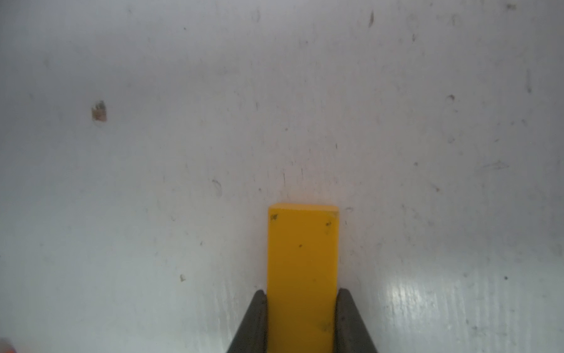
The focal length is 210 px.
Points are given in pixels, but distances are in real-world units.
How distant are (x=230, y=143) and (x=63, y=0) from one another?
113mm

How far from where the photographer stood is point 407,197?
0.285ft

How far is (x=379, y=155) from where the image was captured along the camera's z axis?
3.48 inches

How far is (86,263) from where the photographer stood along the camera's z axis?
0.377 feet

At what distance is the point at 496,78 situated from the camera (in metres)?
0.080

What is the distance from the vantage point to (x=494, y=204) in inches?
3.19

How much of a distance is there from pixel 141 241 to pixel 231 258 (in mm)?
49

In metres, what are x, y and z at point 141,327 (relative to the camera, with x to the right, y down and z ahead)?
(-0.074, 0.074, 0.111)

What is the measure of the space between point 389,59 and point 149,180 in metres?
0.123

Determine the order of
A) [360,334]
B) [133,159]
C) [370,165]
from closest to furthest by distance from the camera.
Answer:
[360,334], [370,165], [133,159]

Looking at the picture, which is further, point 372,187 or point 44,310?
point 44,310

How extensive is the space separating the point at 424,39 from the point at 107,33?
14.9 cm

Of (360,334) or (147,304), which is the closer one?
(360,334)

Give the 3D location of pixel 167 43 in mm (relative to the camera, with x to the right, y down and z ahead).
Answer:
(-55, -60, 105)

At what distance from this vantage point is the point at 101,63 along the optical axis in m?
0.111

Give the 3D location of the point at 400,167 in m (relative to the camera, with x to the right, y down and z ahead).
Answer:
(0.050, -0.003, 0.087)

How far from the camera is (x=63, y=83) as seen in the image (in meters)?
0.115

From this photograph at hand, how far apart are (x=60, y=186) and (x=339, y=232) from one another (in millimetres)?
148

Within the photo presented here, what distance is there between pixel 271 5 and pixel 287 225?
90mm

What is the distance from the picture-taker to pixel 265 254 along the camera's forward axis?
9.9cm

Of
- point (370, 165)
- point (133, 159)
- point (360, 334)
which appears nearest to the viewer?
point (360, 334)

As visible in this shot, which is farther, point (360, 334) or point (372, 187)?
point (372, 187)

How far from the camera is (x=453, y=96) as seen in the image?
0.083 m
